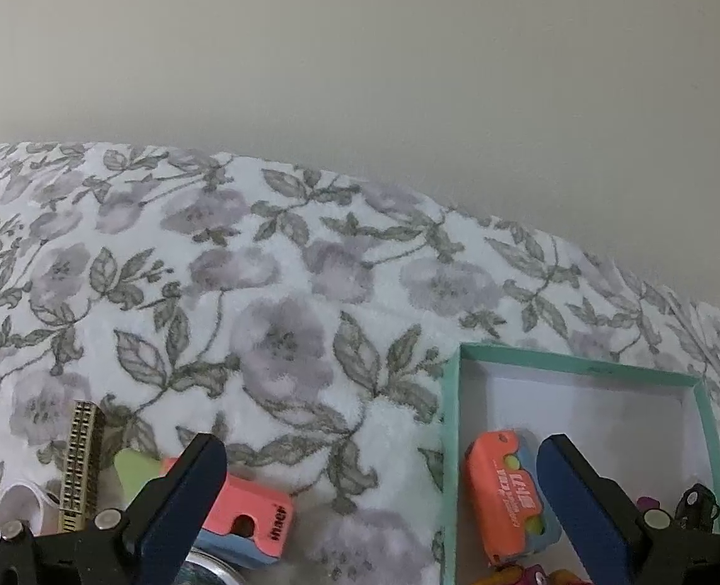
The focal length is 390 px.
Q: Quick one: depth of the surface at x=439, y=238 in inches?
A: Approx. 12.5 inches
Q: Quick one: depth of the surface at x=531, y=309 in inches?
A: Approx. 11.1 inches
Q: Quick one: depth of the surface at x=497, y=567 in inches?
A: Approx. 6.0 inches
Q: Quick one: depth of the surface at x=155, y=236 in inches?
A: Approx. 11.3 inches
Q: Quick one: depth of the surface at x=258, y=374 in inches?
A: Approx. 8.7 inches
Q: Quick one: depth of the surface at x=662, y=503 in inches?
A: Approx. 7.1 inches
Q: How far back from the lens is the surface at x=287, y=447 in inches?
A: Approx. 7.7 inches
